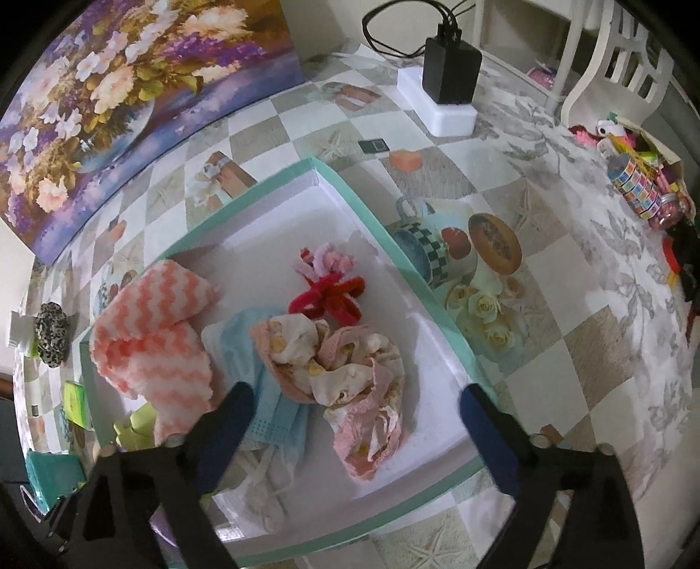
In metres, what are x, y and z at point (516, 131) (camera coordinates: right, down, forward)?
(0.183, -0.199, 0.213)

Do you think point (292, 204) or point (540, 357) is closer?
point (540, 357)

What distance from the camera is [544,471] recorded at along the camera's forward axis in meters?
0.049

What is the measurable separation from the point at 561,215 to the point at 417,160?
142mm

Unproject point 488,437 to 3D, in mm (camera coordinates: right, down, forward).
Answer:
(46, 44, 77)

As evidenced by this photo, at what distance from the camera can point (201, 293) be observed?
163 millimetres

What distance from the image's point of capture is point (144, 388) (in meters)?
0.123

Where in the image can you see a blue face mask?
(263, 374)

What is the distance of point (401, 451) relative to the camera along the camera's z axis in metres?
0.144

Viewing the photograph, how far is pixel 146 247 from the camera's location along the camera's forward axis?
21.2cm

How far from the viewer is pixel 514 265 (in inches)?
6.76

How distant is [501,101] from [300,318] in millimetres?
363

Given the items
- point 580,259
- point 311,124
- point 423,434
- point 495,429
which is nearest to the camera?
point 495,429

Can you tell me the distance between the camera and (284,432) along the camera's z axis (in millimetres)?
136

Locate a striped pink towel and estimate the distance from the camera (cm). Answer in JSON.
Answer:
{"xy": [153, 332], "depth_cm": 14.0}

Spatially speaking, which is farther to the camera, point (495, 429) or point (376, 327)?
point (376, 327)

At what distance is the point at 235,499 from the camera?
0.142 metres

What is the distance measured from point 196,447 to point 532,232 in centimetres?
24.5

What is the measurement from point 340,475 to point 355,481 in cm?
1.1
